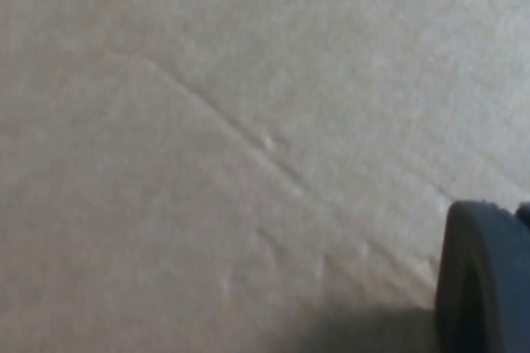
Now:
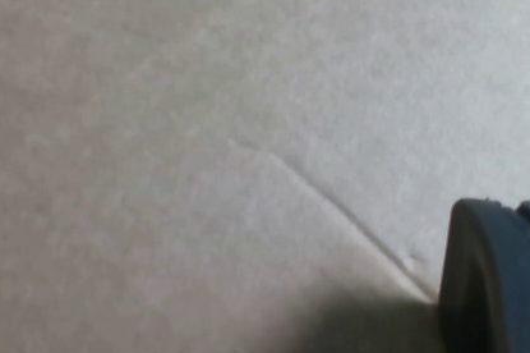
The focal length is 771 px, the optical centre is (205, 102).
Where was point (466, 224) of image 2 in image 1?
on the gripper
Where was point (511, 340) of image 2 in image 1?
on the gripper
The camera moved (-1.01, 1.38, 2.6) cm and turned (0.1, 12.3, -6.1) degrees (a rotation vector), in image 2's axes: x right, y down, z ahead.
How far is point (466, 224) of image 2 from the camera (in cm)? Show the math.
Match in image 1: it moves with the camera, so can't triangulate
Estimated depth ≈ 10.8 cm
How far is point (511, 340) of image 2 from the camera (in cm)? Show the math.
Match in image 1: it moves with the camera, so can't triangulate
Estimated depth ≈ 7.7 cm
